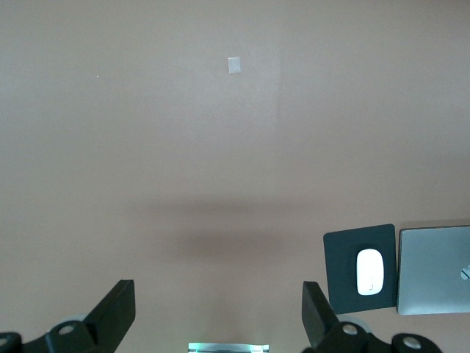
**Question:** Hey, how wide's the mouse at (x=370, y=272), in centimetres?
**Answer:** 6.1 cm.

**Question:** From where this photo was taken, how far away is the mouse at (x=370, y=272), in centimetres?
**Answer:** 63.5 cm.

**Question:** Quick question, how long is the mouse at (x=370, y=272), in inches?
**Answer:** 4.3 in.

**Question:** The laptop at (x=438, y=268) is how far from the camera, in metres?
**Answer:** 0.645 m.

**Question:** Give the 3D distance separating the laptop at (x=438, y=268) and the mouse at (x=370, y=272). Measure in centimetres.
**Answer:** 16.1 cm.

